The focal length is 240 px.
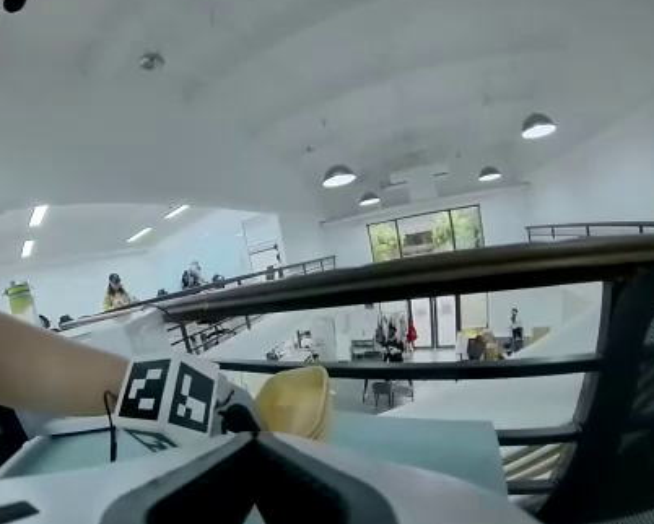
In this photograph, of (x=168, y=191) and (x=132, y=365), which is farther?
(x=168, y=191)

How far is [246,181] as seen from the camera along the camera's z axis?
4.012m

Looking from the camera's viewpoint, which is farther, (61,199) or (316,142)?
(316,142)

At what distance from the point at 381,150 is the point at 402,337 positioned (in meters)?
4.681

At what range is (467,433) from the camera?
325 millimetres

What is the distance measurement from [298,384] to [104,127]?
3.045m

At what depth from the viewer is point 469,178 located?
593.1 cm

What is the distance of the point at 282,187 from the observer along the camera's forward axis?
5.104 metres

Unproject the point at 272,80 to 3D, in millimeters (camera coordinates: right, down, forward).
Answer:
(-596, -2486, 3022)

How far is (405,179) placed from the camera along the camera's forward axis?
600.0cm

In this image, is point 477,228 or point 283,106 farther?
point 477,228

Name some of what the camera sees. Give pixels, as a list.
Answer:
- container (295,399)

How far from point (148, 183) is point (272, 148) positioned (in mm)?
2722

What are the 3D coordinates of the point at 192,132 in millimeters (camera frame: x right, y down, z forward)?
(-1685, -1831, 2890)

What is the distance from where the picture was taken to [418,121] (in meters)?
4.442

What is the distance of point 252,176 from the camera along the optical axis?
418.4 centimetres

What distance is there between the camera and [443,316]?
6.760 m

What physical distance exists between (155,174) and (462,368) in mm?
3207
